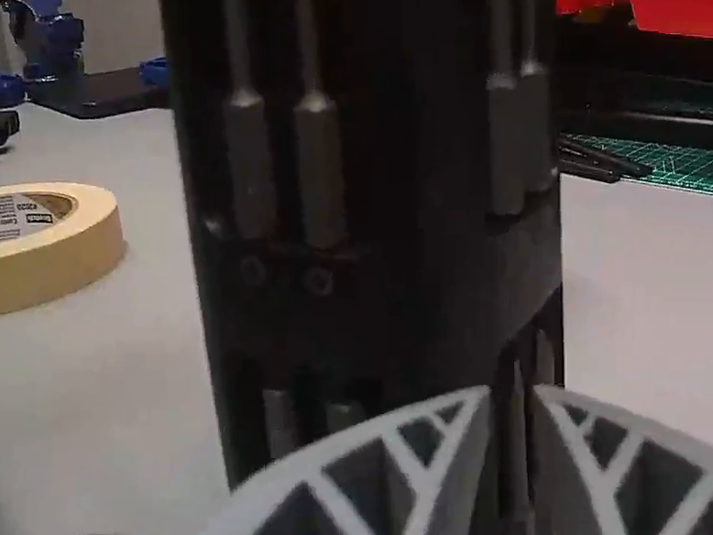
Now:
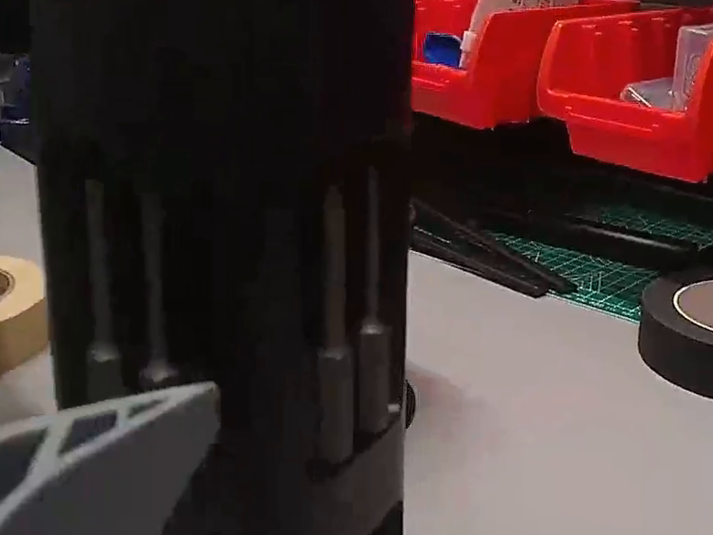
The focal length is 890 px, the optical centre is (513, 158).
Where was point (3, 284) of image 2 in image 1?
[64, 207]
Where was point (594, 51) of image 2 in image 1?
out of view
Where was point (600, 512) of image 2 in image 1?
out of view
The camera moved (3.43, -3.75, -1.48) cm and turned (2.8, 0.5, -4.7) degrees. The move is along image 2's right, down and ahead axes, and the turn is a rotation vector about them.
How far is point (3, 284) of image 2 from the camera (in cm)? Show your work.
In image 1: (64, 207)
Lens distortion: too large to triangulate
Depth ≈ 42.9 cm
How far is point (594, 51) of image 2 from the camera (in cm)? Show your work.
In image 1: out of view, so can't triangulate
Depth ≈ 49.3 cm
